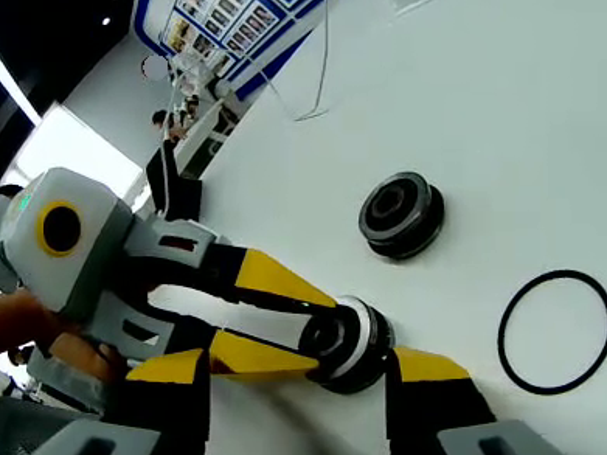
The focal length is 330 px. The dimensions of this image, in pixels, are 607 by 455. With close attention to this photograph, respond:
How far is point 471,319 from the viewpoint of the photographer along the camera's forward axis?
0.111 metres

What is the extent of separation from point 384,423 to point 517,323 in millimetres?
63

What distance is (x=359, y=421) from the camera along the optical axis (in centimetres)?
11.9

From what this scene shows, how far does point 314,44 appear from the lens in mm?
692

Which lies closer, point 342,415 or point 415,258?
point 342,415

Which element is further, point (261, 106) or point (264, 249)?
point (261, 106)

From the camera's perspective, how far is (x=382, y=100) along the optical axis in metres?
0.274

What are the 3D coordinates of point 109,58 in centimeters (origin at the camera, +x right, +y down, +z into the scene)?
(-257.4, -217.8, 336.5)

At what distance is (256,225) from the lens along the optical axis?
1.043ft

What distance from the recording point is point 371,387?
0.126 m

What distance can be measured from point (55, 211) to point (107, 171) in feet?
13.976

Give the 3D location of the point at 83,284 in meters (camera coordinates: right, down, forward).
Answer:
(-0.099, 0.028, 0.123)

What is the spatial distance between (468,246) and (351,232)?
0.082 metres

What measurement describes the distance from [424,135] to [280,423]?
191 mm

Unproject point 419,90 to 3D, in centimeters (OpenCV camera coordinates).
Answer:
(9.4, -10.7, 23.4)

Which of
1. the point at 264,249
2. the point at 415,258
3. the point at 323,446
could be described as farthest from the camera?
the point at 264,249

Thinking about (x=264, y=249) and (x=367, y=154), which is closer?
(x=367, y=154)

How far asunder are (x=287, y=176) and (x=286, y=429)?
246 millimetres

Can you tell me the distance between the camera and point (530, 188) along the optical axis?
0.387 feet

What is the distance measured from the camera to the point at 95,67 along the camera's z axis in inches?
129.87

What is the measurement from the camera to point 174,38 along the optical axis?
3197 mm

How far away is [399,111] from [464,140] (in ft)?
0.286

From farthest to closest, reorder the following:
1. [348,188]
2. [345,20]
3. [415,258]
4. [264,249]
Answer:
[345,20]
[264,249]
[348,188]
[415,258]
